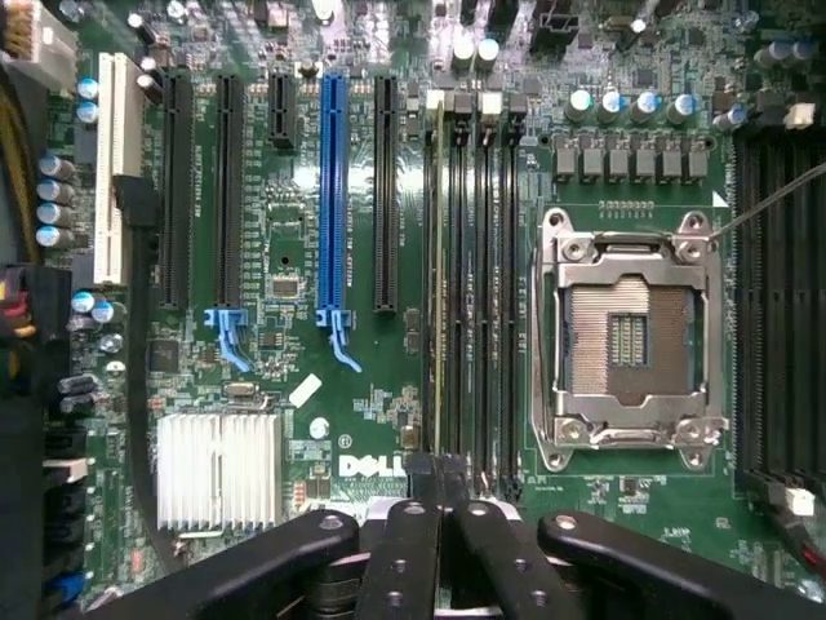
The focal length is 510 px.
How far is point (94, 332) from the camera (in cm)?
19.9
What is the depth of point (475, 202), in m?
0.200
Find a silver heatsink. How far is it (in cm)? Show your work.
Position in the image: (220, 461)
Edges: (158, 471), (280, 471)
Apparent span = 280 - 158 = 122 px
Physical span: about 4.5 cm
Distance = focal length * physical span / apparent span = 510 * 4.5 / 122 = 18.8 cm
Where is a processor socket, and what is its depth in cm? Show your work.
Position in the image: (626, 348)
Edges: (629, 234), (629, 447)
Apparent span = 447 - 234 = 213 px
Physical span: about 8.3 cm
Distance = focal length * physical span / apparent span = 510 * 8.3 / 213 = 19.9 cm
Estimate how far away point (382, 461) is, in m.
0.200
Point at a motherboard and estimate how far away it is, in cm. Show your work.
Position in the image: (445, 235)
Edges: (71, 302), (748, 298)
Apparent span = sqrt((748 - 71)^2 + (302 - 298)^2) = 677 px
Physical span: about 26.2 cm
Distance = focal length * physical span / apparent span = 510 * 26.2 / 677 = 19.7 cm
